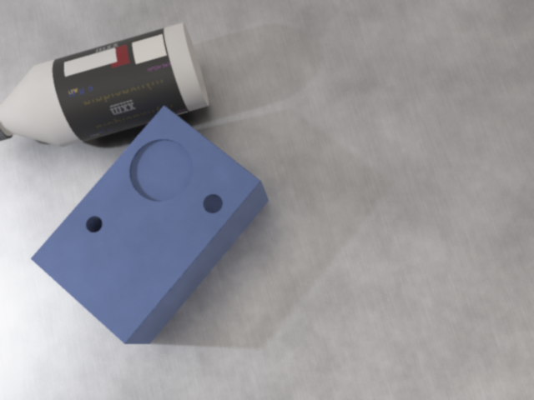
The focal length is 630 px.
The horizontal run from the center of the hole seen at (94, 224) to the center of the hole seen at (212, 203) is 8.4cm.
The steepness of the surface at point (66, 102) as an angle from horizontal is 27 degrees.
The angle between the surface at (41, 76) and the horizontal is 18 degrees.
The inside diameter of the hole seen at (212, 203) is 1.4cm.
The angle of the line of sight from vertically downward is 14 degrees.
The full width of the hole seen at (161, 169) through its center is 4.5cm.
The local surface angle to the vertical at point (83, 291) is 90 degrees.
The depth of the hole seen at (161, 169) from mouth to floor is 0.3cm.
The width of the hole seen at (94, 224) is 1.2cm.
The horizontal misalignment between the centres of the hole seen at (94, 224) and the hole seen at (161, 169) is 6.0cm.
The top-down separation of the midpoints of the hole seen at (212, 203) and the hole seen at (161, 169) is 4.5cm.
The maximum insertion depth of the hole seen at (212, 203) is 0.8cm.
